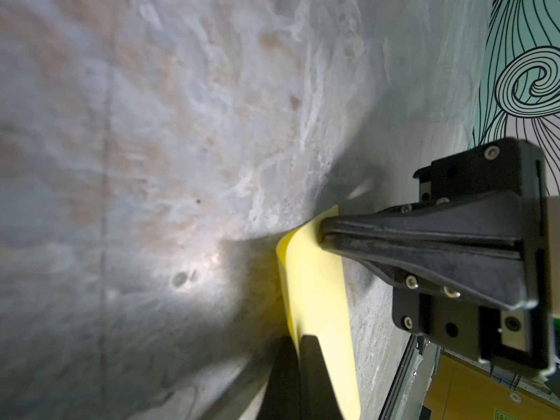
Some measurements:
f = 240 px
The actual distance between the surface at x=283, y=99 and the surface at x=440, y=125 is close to 24.7 centimeters.
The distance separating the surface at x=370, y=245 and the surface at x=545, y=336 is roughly 8.5 centimeters.
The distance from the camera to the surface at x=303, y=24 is 7.7 centimeters.
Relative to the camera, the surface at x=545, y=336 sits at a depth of 9.1 centimeters.
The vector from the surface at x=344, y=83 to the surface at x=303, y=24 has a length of 3.0 centimeters.
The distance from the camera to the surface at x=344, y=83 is 10.0 centimeters.
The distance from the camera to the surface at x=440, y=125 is 24.4 centimeters.
